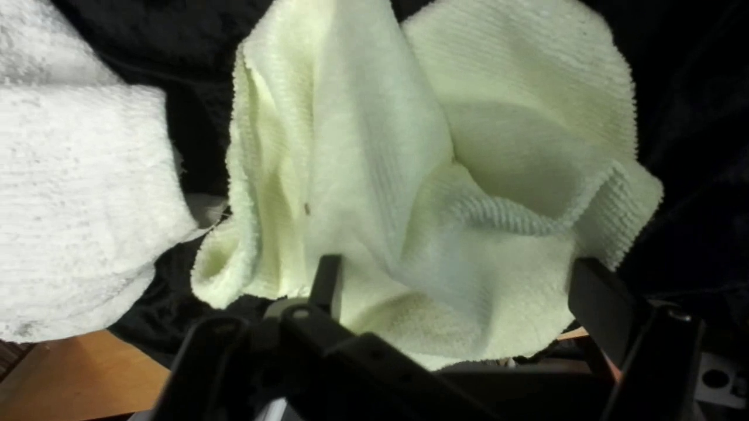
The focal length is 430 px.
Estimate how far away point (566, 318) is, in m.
0.170
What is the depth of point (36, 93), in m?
0.165
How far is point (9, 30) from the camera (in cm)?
16.7
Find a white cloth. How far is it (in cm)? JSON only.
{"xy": [88, 193], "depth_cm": 18.0}
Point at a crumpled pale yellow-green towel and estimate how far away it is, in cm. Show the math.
Position in the image: (381, 140)
Endpoints: (229, 184), (660, 184)
Span in pixels = 660 - 229 = 431 px
True span: about 14.7 cm
Distance from the camera = focal length * true span / span in pixels = 430 * 14.7 / 431 = 14.7 cm
